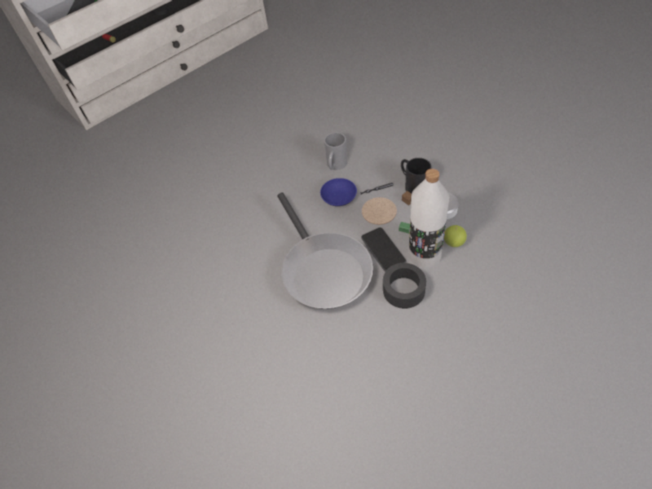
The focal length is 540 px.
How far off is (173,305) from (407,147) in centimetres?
86.7

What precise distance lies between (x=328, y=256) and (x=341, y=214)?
155 millimetres

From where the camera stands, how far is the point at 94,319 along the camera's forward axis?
1424mm

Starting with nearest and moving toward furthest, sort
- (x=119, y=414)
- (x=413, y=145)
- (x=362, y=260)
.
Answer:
(x=119, y=414)
(x=362, y=260)
(x=413, y=145)

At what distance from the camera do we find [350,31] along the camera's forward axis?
2136mm

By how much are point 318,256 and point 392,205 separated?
27.4 cm

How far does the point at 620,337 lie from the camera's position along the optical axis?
4.148 feet

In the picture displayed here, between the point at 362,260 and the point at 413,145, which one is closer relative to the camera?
the point at 362,260

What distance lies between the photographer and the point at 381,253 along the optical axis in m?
1.46

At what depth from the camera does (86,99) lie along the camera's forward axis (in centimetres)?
184.7

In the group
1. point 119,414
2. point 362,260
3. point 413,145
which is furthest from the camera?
point 413,145

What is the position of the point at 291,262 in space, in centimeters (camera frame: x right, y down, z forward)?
(-9.4, 5.0, 144.8)

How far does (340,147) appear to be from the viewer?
1607 mm

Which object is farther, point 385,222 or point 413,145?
point 413,145

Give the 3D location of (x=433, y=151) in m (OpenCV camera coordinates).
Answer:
(0.338, -0.292, 1.688)

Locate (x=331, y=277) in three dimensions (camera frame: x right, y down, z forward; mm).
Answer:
(14, 88, 1433)

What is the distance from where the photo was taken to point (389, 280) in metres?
1.36

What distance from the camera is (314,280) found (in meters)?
1.43

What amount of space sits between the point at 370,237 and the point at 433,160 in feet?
1.19

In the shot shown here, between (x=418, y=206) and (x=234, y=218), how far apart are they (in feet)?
1.96

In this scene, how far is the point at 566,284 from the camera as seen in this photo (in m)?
1.36

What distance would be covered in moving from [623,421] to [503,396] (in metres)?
0.25
